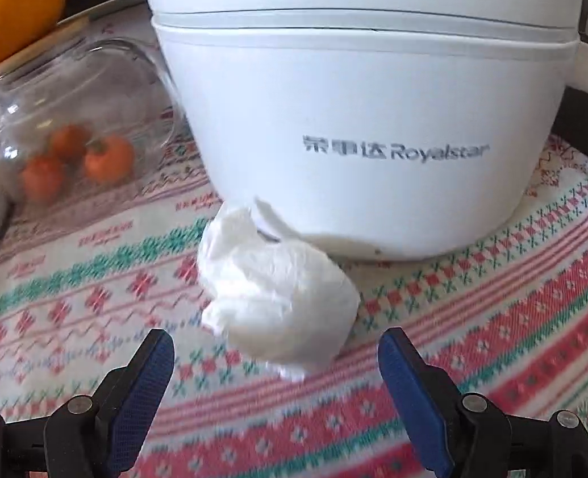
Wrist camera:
Where along the depth axis is the white pot at (361, 100), counting from the camera? I need it in centimetres. Digits only. -> 9.8
distance from camera to pixel (140, 3)? I need it in centimetres. Digits only. -> 20.3
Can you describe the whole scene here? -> A gripper with dark fingers is open in front of a crumpled white tissue on a patterned red, green and white cloth. Behind the tissue is a white Royalstar container or appliance. A clear glass vessel sits to the left, with small orange-red round items visible in or through it.
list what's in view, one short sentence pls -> A crumpled white tissue, a white Royalstar container, a clear glass vessel, small orange-red round items, part of an orange object at the top left, a patterned cloth and the gripper's fingers.
Determine the distance from pixel (179, 260) to the white pot at (361, 100). I need it in centimetres. Digits only. -> 13.0
Estimate how far from the lens the crumpled white tissue at (275, 293) is. I need it in centimetres. Digits only. -> 11.7
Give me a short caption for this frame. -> Gripper facing a crumpled tissue
